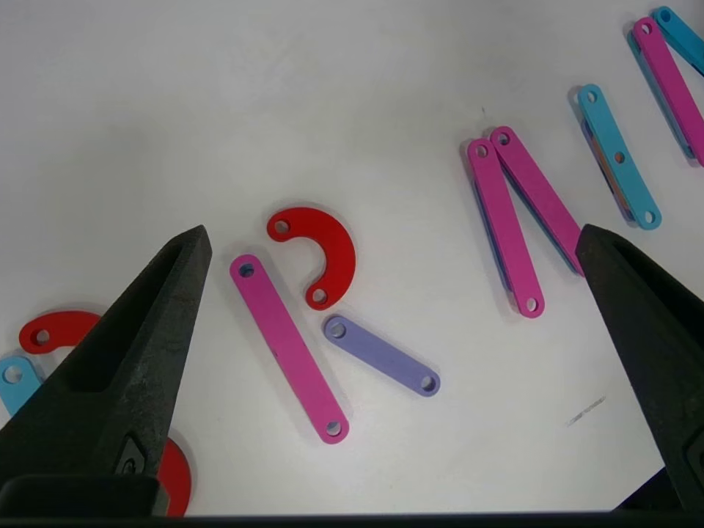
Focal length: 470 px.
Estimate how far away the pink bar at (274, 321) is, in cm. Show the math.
Physical span ~ 13.1 cm
Edges: (238, 256), (339, 440)
Span in pixels = sqrt((339 - 238)**2 + (440 - 256)**2) = 210 px
Depth = focal length * physical span / span in pixels = 470 * 13.1 / 210 = 29.3 cm
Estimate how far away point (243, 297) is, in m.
0.288
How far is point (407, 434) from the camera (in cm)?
31.5
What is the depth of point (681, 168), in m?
0.378
